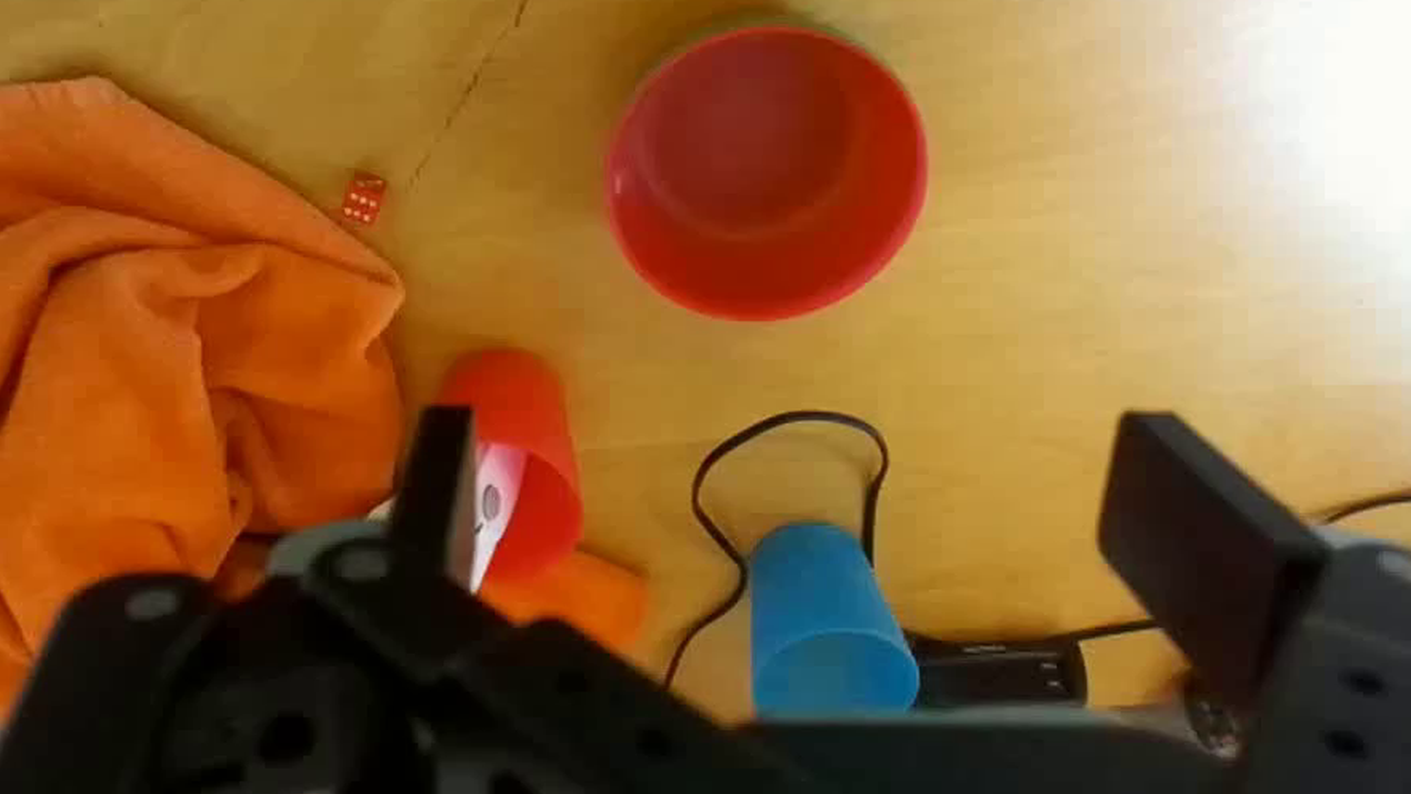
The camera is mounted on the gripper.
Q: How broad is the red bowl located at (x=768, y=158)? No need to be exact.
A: 120 millimeters.
